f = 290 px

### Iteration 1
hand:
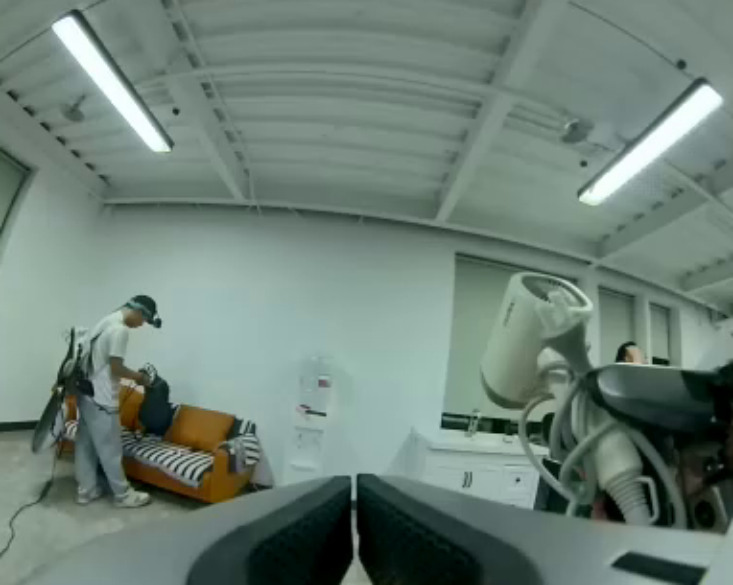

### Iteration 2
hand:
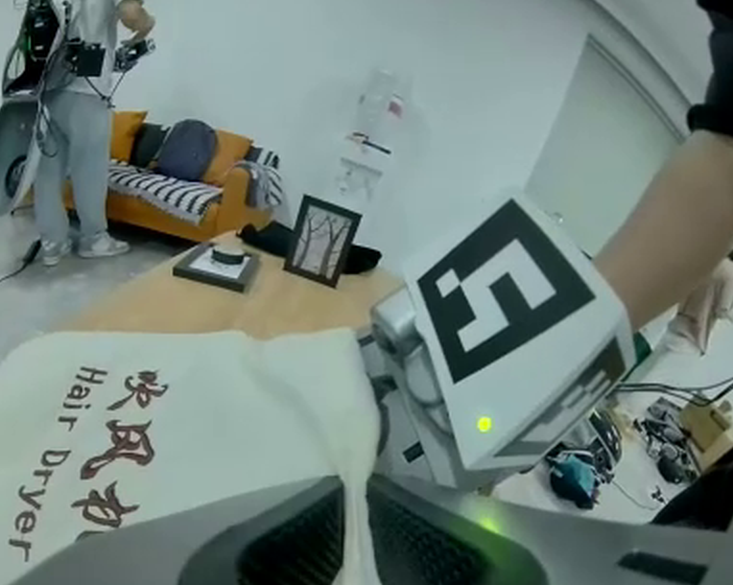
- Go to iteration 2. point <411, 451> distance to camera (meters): 0.1
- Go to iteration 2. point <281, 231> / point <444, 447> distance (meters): 0.7
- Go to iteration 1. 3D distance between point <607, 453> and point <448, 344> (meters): 2.4
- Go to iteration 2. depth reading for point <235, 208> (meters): 1.2
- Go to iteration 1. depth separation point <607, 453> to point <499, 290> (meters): 2.6
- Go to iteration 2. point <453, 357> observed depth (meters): 0.1
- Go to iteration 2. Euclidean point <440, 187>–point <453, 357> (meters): 1.9
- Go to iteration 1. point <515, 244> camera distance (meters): 2.8
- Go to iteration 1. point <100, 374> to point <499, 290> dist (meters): 3.3
